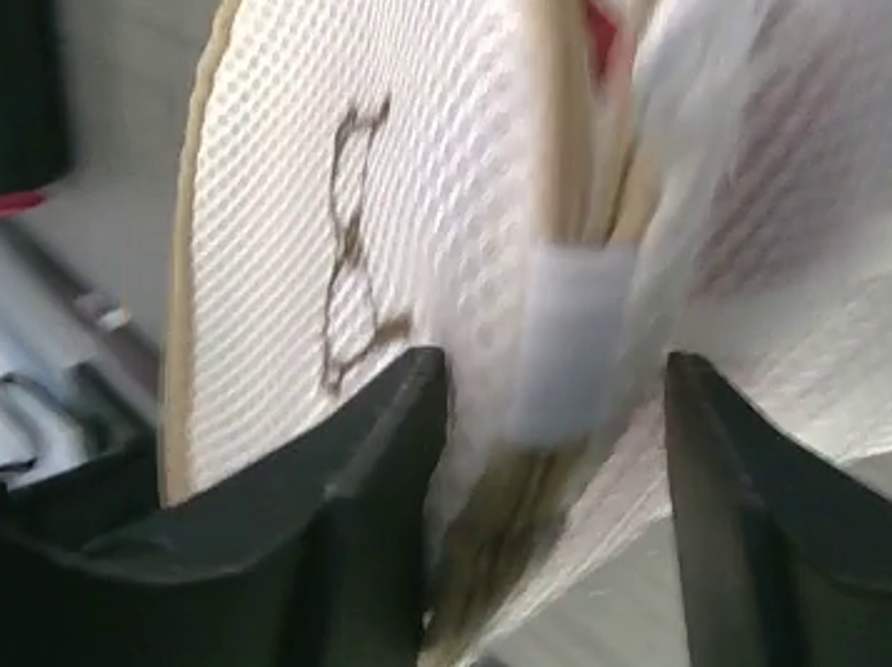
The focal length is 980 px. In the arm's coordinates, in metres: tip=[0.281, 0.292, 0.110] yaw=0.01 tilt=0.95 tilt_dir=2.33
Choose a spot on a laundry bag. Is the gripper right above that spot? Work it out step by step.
Laundry bag: at (643, 38)
Going straight down, the gripper lands at: (852, 263)
Offset right in the picture ≈ 0.023 m, ignoring height (the point only appears left of the landing spot because of the viewpoint)
Offset up in the picture ≈ 0.050 m
Picture right, in the arm's axes = (cos(yaw), sin(yaw)) = (cos(0.01), sin(0.01)) = (1.000, 0.010)
Picture up, in the arm's axes = (-sin(yaw), cos(yaw)) = (-0.010, 1.000)
Move = offset right * picture right + offset up * picture up = 0.023 * (1.000, 0.010) + 0.050 * (-0.010, 1.000) = (0.022, 0.050) m
New position = tip + move = (0.281, 0.292) + (0.022, 0.050) = (0.303, 0.342) m
Length of the move = sqrt(0.022^2 + 0.050^2) = 0.055 m
Lined up (within 0.02 m)? 0.055 >= 0.02, so no
